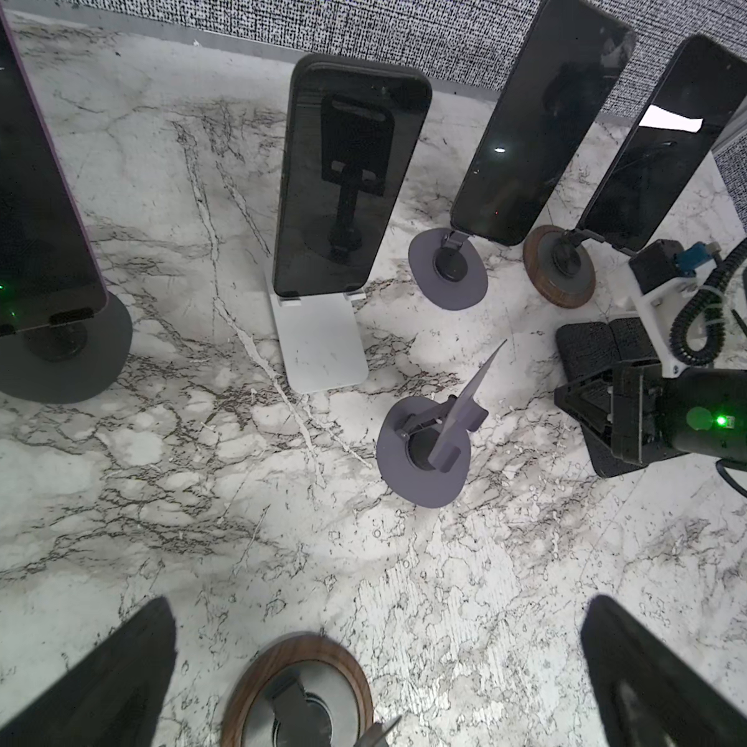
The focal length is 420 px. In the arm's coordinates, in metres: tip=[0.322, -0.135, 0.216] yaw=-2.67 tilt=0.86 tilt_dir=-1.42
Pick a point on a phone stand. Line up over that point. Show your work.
Phone stand: at (58, 364)
Going straight down, the gripper lands at: (264, 569)
Offset right in the picture: about -0.140 m
Offset up in the picture: about 0.120 m
Picture right, in the arm's axes = (cos(yaw), sin(yaw)) = (cos(-2.67), sin(-2.67)) = (-0.891, -0.454)
Picture up, in the arm's axes = (-sin(yaw), cos(yaw)) = (0.454, -0.891)
Move = offset right * picture right + offset up * picture up = -0.140 * (-0.891, -0.454) + 0.120 * (0.454, -0.891) = (0.179, -0.043) m
New position = tip + move = (0.322, -0.135) + (0.179, -0.043) = (0.501, -0.178) m
Length of the move = sqrt(0.179^2 + (-0.043)^2) = 0.184 m
Lined up to begin with (within 0.02 m)? 0.184 >= 0.02, so no
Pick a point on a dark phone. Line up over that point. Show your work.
Dark phone: at (706, 81)
Going straight down, the gripper lands at: (264, 569)
Offset right in the picture: about 0.293 m
Offset up in the picture: about 0.334 m
Picture right, in the arm's axes = (cos(yaw), sin(yaw)) = (cos(-2.67), sin(-2.67)) = (-0.891, -0.454)
Picture up, in the arm's axes = (-sin(yaw), cos(yaw)) = (0.454, -0.891)
Move = offset right * picture right + offset up * picture up = 0.293 * (-0.891, -0.454) + 0.334 * (0.454, -0.891) = (-0.109, -0.431) m
New position = tip + move = (0.322, -0.135) + (-0.109, -0.431) = (0.213, -0.566) m
Length of the move = sqrt((-0.109)^2 + (-0.431)^2) = 0.445 m
Lined up to begin with (within 0.02 m)? 0.445 >= 0.02, so no
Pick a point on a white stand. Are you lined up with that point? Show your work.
White stand: at (316, 320)
Going straight down, the gripper lands at: (264, 569)
Offset right in the picture: about 0.026 m
Offset up in the picture: about 0.173 m
Picture right, in the arm's axes = (cos(yaw), sin(yaw)) = (cos(-2.67), sin(-2.67)) = (-0.891, -0.454)
Picture up, in the arm's axes = (-sin(yaw), cos(yaw)) = (0.454, -0.891)
Move = offset right * picture right + offset up * picture up = 0.026 * (-0.891, -0.454) + 0.173 * (0.454, -0.891) = (0.055, -0.166) m
New position = tip + move = (0.322, -0.135) + (0.055, -0.166) = (0.377, -0.301) m
Length of the move = sqrt(0.055^2 + (-0.166)^2) = 0.175 m
Lined up (within 0.02 m)? 0.175 >= 0.02, so no
